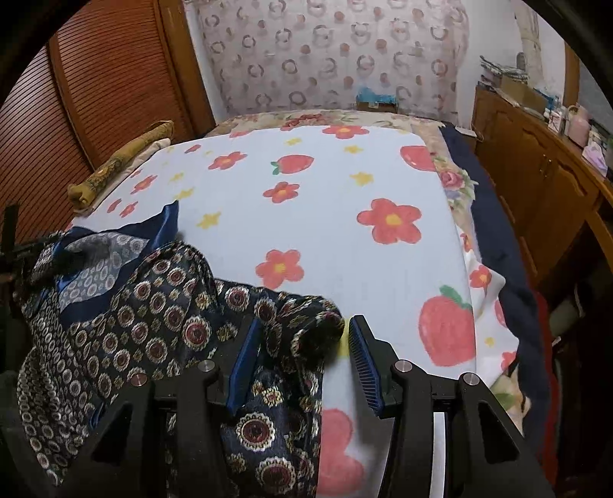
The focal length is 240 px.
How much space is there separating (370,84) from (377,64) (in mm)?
200

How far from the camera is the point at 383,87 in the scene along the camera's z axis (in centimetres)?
148.4

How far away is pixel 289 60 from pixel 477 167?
172.9cm

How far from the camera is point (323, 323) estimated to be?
12.1 cm

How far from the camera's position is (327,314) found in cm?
12.3

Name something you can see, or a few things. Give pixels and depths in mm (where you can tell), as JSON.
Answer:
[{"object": "big bed", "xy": [326, 230], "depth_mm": 196}, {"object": "wooden cabinet", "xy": [536, 172]}]

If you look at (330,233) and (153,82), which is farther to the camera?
(153,82)

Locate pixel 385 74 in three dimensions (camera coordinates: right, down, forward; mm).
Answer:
(650, -1495, 1393)

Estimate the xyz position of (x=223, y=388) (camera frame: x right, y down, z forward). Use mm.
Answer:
(-28, 43, 72)

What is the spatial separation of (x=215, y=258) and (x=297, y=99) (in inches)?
84.33

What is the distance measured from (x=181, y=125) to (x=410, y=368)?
1.614 metres

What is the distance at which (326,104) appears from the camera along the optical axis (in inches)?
68.80

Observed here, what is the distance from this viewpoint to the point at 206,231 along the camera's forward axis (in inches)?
8.63

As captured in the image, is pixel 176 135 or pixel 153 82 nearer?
pixel 153 82

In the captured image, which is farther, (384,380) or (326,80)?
(326,80)

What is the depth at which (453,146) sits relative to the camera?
87.3cm

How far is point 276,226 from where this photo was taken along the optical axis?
0.207m

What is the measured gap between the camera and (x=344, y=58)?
1388mm
